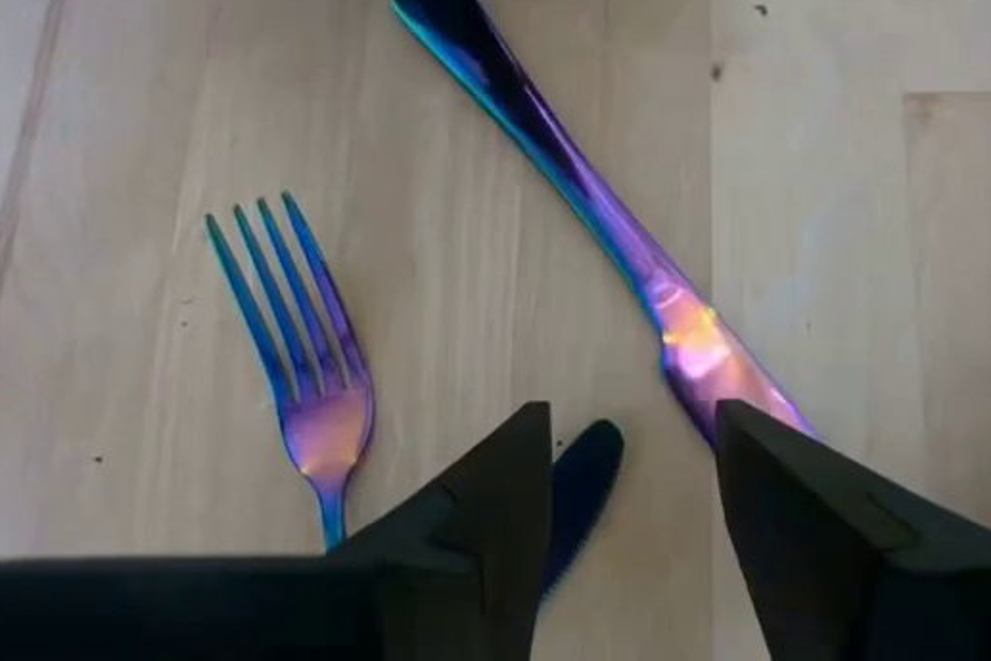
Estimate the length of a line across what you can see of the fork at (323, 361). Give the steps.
Actual size ≈ 2.3 cm
Edge pixels: (271, 381), (361, 348)
Size in pixels = sqrt((361 - 271)^2 + (381 - 348)^2) = 96 px
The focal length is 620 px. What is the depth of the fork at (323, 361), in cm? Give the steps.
Distance = focal length * actual size / size in pixels = 620 * 2.3 / 96 = 14.9 cm
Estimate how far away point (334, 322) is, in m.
0.151
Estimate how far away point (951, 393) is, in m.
0.138
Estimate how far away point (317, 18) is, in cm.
17.2
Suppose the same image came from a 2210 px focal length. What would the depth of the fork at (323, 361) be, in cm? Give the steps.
Distance = focal length * actual size / size in pixels = 2210 * 2.3 / 96 = 52.9 cm
